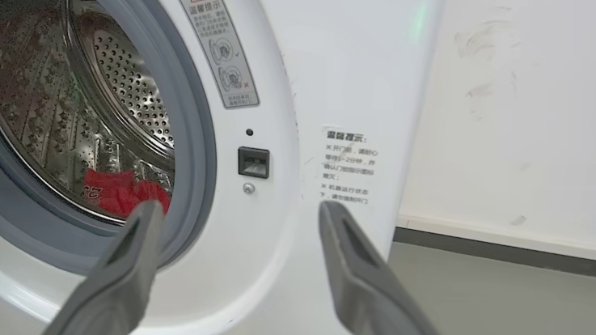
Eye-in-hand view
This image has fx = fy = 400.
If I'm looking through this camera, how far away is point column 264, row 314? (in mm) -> 326 millimetres.
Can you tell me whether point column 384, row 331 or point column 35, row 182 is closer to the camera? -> Point column 384, row 331.
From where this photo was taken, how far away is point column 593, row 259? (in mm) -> 864 millimetres.
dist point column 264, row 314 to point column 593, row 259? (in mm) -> 817 millimetres.
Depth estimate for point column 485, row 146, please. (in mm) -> 832 millimetres.
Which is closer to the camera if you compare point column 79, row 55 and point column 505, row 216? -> Point column 79, row 55.
